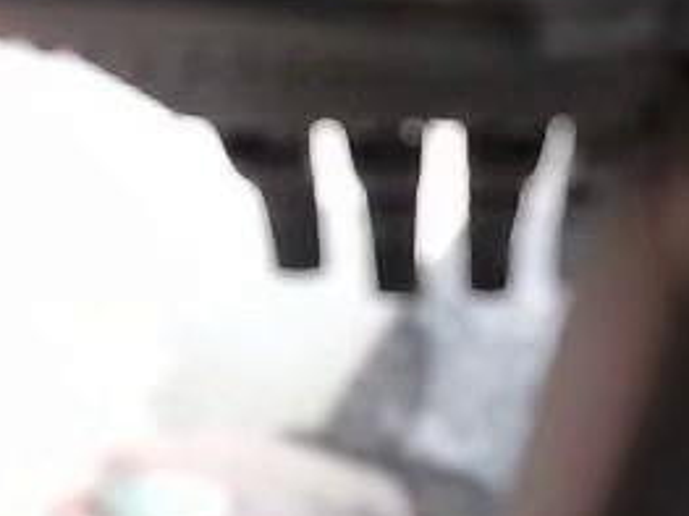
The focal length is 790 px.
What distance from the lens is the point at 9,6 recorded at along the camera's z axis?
0.058 meters

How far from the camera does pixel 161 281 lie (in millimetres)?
538

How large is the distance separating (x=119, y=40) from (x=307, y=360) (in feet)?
1.518

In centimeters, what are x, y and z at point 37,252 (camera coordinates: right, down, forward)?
(-19.8, 0.0, 55.4)

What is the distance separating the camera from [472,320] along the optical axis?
51.0cm

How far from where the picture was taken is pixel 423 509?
487 millimetres

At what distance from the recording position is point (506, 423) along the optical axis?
495 millimetres

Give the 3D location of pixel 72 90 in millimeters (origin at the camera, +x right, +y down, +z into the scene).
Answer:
(-176, -106, 571)

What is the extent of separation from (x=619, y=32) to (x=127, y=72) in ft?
0.117

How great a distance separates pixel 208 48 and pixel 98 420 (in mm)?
502

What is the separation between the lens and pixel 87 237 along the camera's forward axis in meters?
0.551

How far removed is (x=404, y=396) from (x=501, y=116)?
17.81 inches

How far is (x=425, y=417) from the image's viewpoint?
500 mm

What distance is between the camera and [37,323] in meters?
0.544

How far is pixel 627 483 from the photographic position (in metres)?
0.060

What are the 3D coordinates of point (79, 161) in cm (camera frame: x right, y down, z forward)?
(-17.0, -6.0, 56.0)
